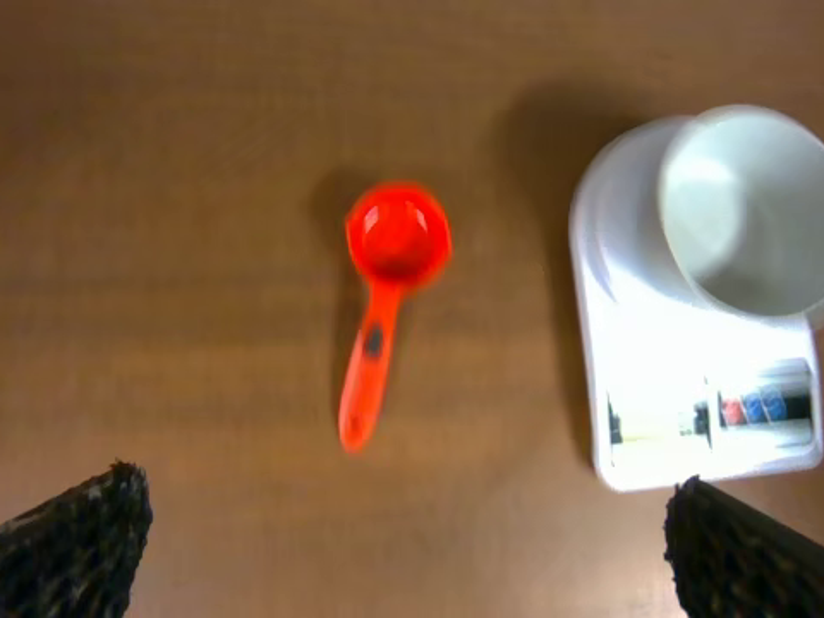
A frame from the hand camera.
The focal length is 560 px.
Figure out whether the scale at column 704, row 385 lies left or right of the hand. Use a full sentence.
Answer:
Relative to my fingers, the scale at column 704, row 385 is on my right.
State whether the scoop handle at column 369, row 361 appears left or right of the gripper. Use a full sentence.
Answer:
In the photo, the scoop handle at column 369, row 361 is found to the left of the gripper.
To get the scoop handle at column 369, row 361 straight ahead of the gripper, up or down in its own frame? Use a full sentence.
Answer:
For pointing at the scoop handle at column 369, row 361, the required vertical shift in the gripper's frame is down.
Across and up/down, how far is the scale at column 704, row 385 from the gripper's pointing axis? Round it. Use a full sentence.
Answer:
To center the scale at column 704, row 385 on the tool axis, the gripper moves 18 cm right and 12 cm down.
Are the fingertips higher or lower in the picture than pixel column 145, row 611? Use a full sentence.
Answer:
The fingertips are higher in the picture.
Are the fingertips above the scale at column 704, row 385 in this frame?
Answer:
No.
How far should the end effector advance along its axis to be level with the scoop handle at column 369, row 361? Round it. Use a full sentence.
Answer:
The gripper's remaining advance to be level with the scoop handle at column 369, row 361 is 20 cm.
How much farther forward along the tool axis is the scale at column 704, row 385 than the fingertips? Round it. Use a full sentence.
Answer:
In the gripper's forward direction, the gap from the tips to the scale at column 704, row 385 measures 21 cm.
